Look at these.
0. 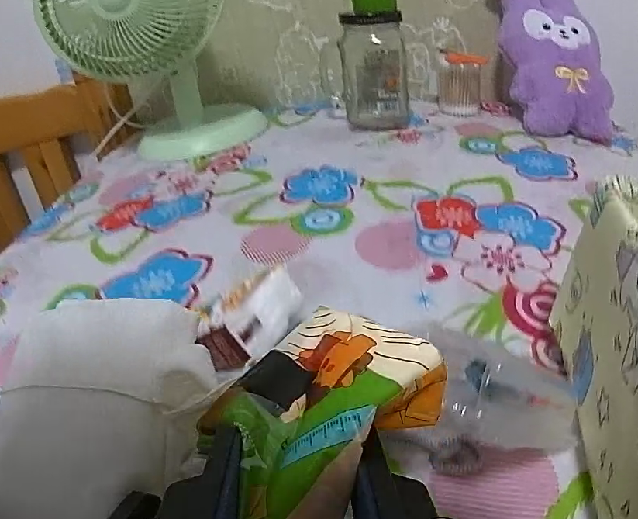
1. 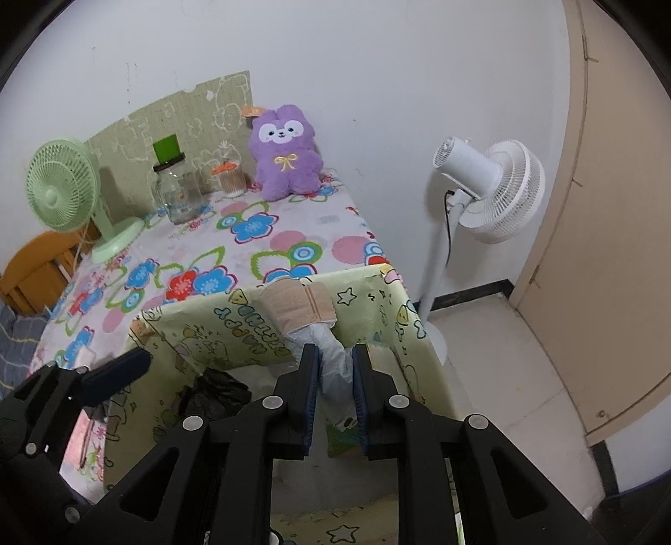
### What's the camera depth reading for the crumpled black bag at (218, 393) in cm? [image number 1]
15.3

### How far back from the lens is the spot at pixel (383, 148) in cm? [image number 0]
49.9

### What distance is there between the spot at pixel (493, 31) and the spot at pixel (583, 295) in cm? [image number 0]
53.6

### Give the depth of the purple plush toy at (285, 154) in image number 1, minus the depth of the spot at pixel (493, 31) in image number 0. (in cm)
-14.5

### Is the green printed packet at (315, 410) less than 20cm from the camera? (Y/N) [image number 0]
Y.

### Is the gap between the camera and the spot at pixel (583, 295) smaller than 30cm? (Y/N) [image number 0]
Y.

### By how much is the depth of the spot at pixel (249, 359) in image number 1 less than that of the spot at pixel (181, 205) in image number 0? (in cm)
23.5

